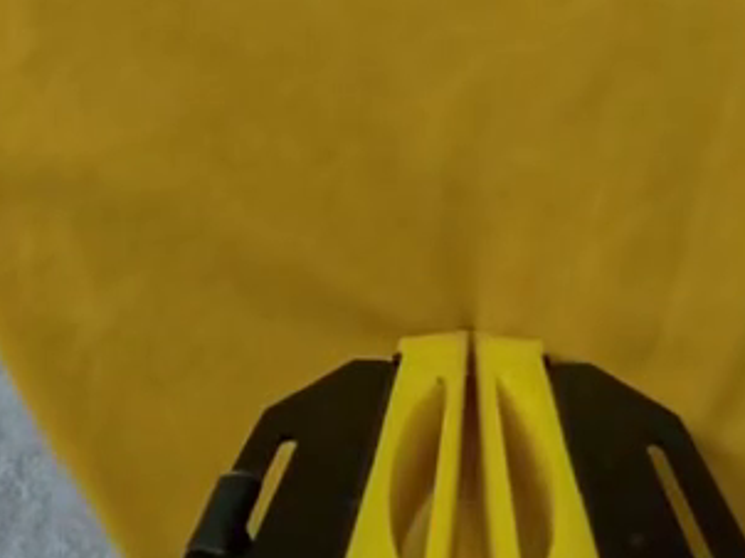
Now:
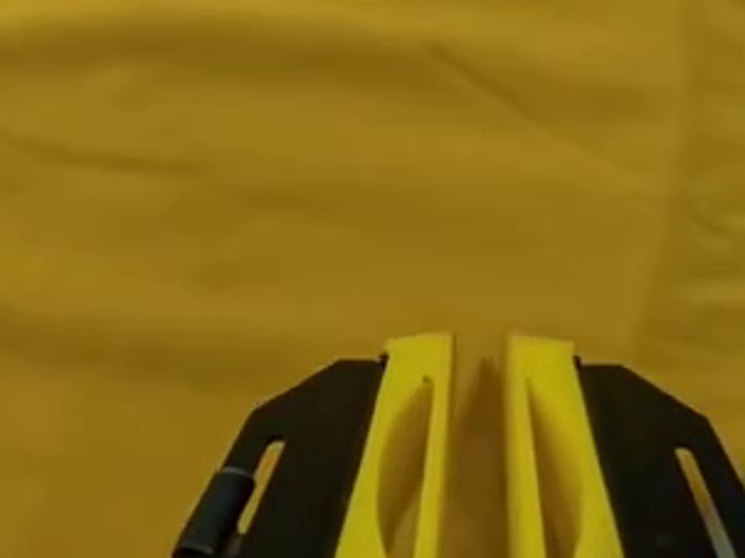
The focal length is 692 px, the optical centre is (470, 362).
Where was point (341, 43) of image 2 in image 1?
out of view
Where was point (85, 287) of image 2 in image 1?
[501, 1]
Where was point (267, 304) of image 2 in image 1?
[690, 53]
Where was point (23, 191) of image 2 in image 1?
out of view
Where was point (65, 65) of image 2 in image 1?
out of view
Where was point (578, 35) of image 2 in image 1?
out of view
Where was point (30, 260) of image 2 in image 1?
out of view
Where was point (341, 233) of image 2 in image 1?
out of view
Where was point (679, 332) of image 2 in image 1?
out of view
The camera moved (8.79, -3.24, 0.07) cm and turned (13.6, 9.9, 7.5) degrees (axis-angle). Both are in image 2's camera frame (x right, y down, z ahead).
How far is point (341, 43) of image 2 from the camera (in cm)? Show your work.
Same point in image 1: out of view, so can't triangulate
Depth: about 23.8 cm
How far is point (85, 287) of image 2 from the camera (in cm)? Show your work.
Same point in image 1: (501, 1)
Lens distortion: too large to triangulate
Depth: about 20.2 cm
